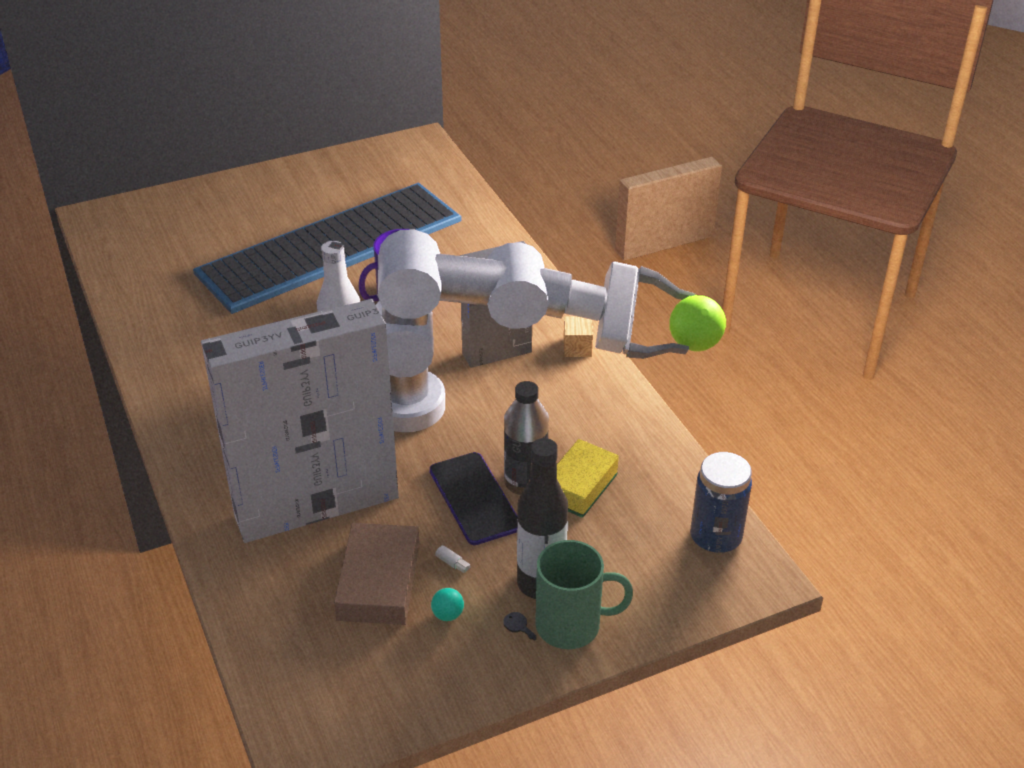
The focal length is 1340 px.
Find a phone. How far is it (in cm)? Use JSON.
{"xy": [474, 498], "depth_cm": 177.1}
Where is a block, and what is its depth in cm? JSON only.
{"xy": [578, 337], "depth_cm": 198.1}
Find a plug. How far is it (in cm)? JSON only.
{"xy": [452, 559], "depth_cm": 168.4}
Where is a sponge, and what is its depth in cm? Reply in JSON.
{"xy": [585, 475], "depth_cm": 176.3}
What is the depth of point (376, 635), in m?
1.609
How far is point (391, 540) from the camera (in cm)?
167.9
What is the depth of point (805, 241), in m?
3.762
